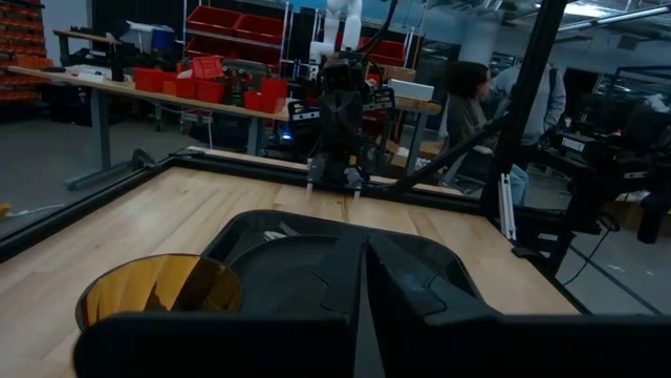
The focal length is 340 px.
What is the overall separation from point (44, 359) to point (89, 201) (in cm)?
30.7

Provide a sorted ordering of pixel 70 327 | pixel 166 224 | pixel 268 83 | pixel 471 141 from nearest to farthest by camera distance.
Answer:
pixel 70 327
pixel 166 224
pixel 471 141
pixel 268 83

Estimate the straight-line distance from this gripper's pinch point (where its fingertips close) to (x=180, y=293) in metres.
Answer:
0.19

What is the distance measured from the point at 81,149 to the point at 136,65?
53.56 inches

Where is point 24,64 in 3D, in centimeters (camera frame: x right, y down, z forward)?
(-223.0, -90.7, 239.6)

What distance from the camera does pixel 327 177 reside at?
79.3 centimetres

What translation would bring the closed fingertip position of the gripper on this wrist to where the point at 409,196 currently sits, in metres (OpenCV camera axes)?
(0.162, -0.007, 0.708)

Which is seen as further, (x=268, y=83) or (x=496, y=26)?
(x=496, y=26)

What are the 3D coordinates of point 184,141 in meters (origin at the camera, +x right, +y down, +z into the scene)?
(-1.764, -0.582, 3.879)

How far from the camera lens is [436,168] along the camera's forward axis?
788mm

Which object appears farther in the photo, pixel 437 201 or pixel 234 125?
pixel 234 125

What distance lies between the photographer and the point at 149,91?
7.573 feet

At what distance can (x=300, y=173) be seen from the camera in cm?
83.8

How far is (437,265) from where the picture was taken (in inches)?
20.99

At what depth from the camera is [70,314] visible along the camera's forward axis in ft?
1.07

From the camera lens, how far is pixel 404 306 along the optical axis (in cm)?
7.0

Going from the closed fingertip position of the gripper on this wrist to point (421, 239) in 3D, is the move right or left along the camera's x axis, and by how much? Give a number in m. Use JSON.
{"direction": "right", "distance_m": 0.132}

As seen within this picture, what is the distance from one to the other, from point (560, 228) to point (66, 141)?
4.38 m

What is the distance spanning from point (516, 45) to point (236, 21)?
13.105 feet

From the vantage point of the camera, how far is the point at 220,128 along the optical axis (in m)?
3.15

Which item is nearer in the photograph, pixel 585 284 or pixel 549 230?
pixel 549 230

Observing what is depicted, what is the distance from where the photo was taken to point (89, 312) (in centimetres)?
19.5

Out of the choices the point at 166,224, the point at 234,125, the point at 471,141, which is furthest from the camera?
the point at 234,125

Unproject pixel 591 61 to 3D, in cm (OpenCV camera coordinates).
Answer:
(349.0, -179.1, 460.8)

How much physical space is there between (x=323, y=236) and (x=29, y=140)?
13.807 ft

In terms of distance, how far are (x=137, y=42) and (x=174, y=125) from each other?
104.2cm

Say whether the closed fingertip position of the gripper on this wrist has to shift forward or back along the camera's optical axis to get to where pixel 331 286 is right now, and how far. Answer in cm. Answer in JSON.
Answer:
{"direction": "back", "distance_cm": 4.1}
